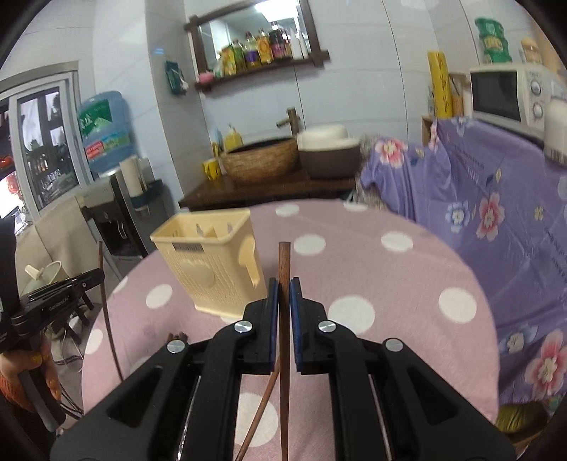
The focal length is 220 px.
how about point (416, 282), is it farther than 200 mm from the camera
Yes
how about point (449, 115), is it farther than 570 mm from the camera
Yes
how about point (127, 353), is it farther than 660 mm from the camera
No
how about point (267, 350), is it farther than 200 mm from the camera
No
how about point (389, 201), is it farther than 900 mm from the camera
No
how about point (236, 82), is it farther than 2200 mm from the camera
No
